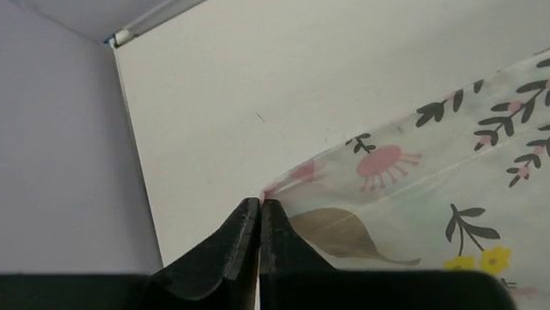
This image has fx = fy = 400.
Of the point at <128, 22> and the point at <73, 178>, the point at <73, 178> is higher.
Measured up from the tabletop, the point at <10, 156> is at 19 cm.
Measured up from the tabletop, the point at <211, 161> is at 0 cm.
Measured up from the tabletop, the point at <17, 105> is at 17 cm.
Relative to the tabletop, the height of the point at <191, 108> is 0 cm.
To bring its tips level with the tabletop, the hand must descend 33 cm.
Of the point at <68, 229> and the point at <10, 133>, the point at <68, 229> is lower.
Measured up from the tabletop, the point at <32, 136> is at 16 cm.
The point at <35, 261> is 17 cm above the tabletop.
